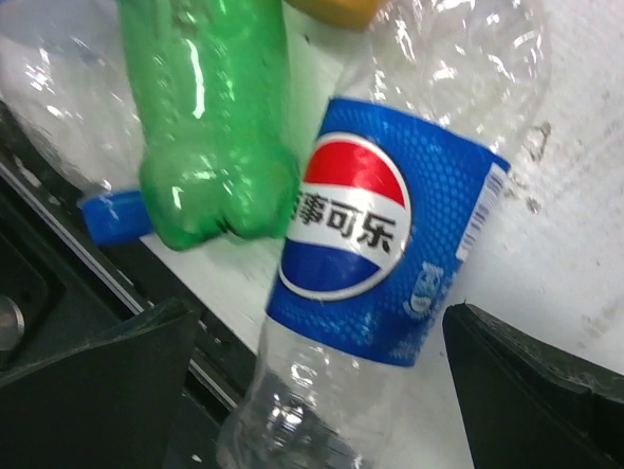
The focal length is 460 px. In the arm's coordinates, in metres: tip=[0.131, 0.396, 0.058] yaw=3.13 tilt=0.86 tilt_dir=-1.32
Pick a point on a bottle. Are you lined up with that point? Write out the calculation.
Bottle: at (443, 82)
Spot straight below the gripper: (317, 309)
Error right in the image: about 0.038 m
Error up in the image: about 0.075 m
Image right, in the arm's axes = (cos(yaw), sin(yaw)) = (cos(3.13), sin(3.13)) = (-1.000, 0.012)
Image up, in the arm's axes = (-sin(yaw), cos(yaw)) = (-0.012, -1.000)
Move = error right * image right + error up * image up = 0.038 * (-1.000, 0.012) + 0.075 * (-0.012, -1.000) = (-0.039, -0.075) m
New position = tip + move = (0.131, 0.396) + (-0.039, -0.075) = (0.092, 0.321) m
Distance to move = sqrt((-0.039)^2 + (-0.075)^2) = 0.085 m
Lined up (within 0.02 m)? 0.085 >= 0.02, so no
